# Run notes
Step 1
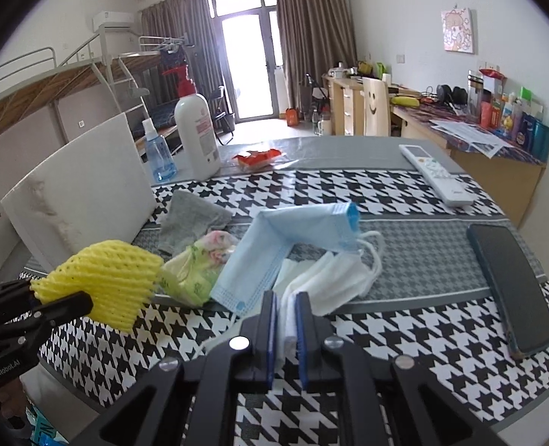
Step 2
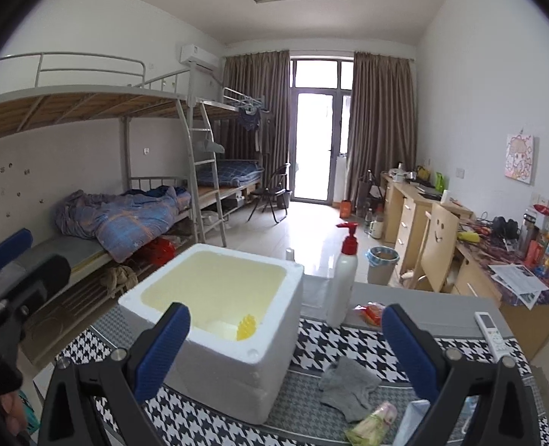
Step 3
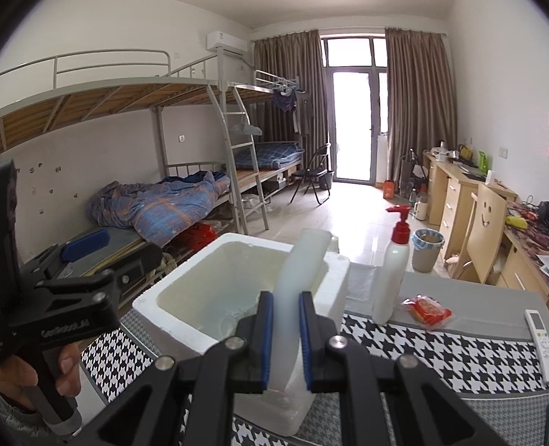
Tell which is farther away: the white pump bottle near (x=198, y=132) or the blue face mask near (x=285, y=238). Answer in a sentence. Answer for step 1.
It's the white pump bottle.
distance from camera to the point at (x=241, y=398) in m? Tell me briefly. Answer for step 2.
Around 0.19 metres.
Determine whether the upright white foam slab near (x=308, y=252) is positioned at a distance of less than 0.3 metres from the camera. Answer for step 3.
Yep
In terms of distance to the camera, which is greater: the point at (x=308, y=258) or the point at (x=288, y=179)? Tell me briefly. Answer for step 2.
Probably the point at (x=288, y=179).
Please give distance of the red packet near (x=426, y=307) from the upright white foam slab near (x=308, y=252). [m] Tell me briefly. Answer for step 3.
Approximately 0.32 metres.
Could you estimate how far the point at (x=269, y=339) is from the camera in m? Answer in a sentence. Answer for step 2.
It's about 0.18 metres away.
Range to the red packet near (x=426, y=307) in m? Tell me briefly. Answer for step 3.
Roughly 0.32 metres.
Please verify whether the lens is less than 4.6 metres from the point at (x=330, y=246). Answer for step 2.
Yep
